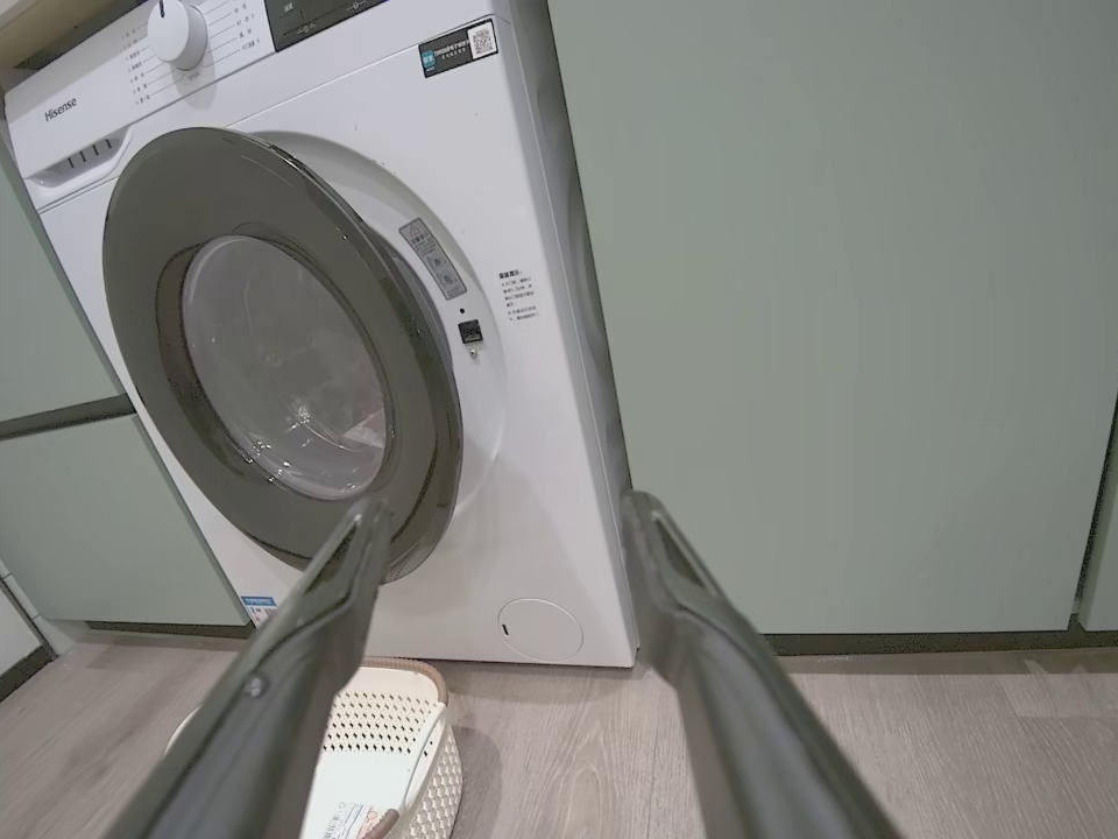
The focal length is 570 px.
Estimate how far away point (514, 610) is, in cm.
72.8
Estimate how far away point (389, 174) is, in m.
0.527
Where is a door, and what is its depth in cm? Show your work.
Pixel: (146, 245)
Endpoints: (146, 146), (422, 560)
Size in the image = √((422 − 146)² + (560 − 146)²) = 498 px
True size ≈ 51.0 cm
Depth = focal length × true size ÷ size in the image = 570 × 51.0 ÷ 498 = 58.4 cm
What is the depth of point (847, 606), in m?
0.605
